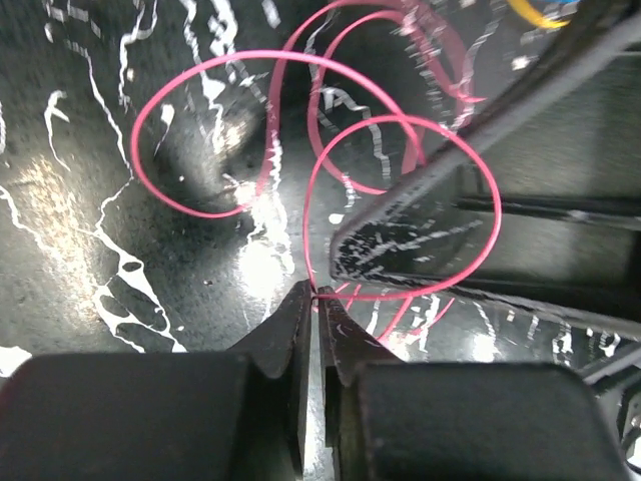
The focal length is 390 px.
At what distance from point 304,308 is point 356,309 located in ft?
0.34

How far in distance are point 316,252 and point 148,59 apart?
4.38 inches

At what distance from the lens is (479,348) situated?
0.901 ft

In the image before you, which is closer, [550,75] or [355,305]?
[550,75]

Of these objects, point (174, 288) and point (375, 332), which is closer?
point (174, 288)

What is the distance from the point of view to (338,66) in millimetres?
176

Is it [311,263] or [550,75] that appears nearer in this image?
[550,75]

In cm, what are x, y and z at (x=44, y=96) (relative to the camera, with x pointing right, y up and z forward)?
(-9.9, 5.3, 13.8)

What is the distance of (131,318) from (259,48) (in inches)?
5.10

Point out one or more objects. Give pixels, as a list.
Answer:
- red wire [402,118]

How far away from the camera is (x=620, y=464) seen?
2.9cm

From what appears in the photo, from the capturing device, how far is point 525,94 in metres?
0.08

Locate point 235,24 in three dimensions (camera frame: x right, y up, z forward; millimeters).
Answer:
(-35, 88, 155)

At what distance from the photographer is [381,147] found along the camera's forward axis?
0.20 metres

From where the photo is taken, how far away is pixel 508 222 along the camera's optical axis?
0.09 metres

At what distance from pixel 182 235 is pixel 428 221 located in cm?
11.7

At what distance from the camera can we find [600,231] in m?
0.09

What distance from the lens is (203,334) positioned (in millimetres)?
189
